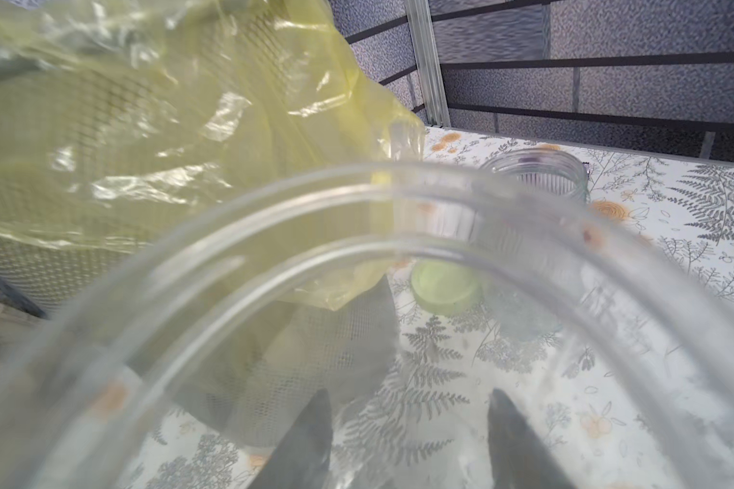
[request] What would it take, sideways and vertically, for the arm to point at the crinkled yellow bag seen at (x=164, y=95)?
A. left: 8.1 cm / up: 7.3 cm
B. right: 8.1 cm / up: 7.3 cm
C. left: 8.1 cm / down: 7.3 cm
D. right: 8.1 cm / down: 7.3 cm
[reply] A
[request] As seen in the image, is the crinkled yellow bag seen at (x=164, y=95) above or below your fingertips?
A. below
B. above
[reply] B
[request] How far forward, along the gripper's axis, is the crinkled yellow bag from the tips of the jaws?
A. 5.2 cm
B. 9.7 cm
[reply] A
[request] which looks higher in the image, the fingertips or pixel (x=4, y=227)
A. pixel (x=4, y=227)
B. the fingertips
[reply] A
